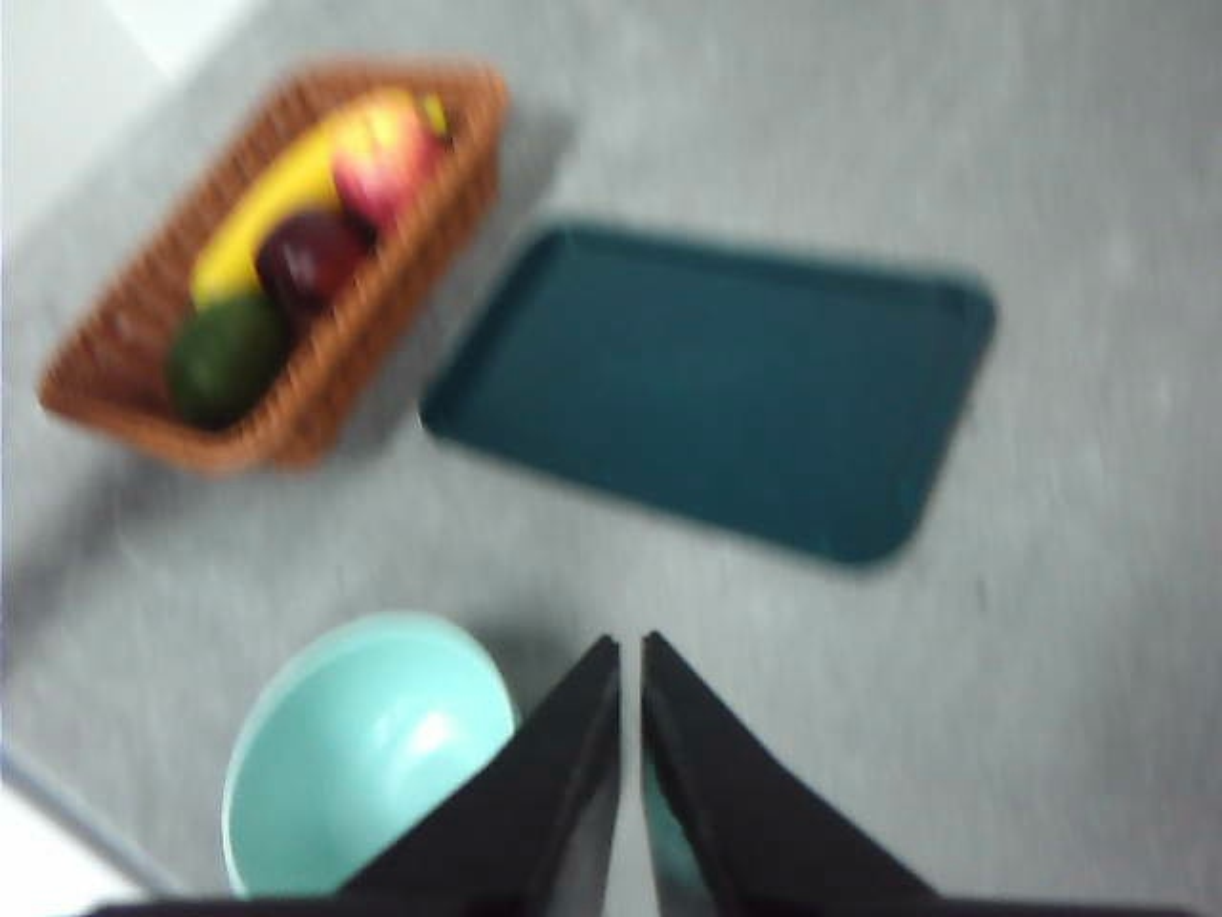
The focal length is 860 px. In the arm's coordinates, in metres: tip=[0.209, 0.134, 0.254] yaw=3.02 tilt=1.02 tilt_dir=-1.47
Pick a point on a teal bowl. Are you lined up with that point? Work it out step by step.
Teal bowl: pixel (367, 751)
Spot straight below the gripper: (851, 901)
Offset right in the image ≈ -0.195 m
Offset up in the image ≈ 0.064 m
Image right, in the arm's axes = (cos(yaw), sin(yaw)) = (cos(3.02), sin(3.02)) = (-0.993, 0.121)
Image up, in the arm's axes = (-sin(yaw), cos(yaw)) = (-0.121, -0.993)
Move = offset right × image right + offset up × image up = -0.195 × (-0.993, 0.121) + 0.064 × (-0.121, -0.993) = (0.186, -0.087) m
Goal = tip + move = (0.209, 0.134) + (0.186, -0.087) = (0.395, 0.047) m
Distance to move = √(0.186² + (-0.087)²) = 0.205 m
Lined up (within 0.02 m)? 0.205 ≥ 0.02, so no
